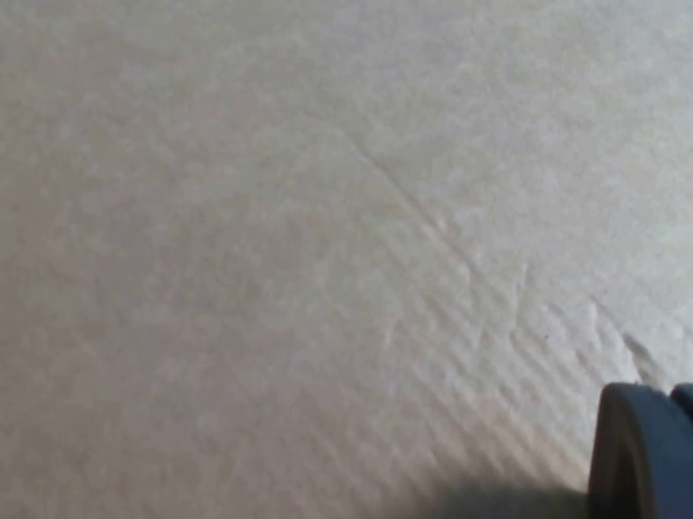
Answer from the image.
| lens-to-surface at (95, 295) distance (cm) | 11.4 |
| depth of the surface at (182, 385) (cm) | 11.0 |
| range to the surface at (41, 145) (cm) | 12.6 |
| depth of the surface at (91, 160) (cm) | 12.7 |
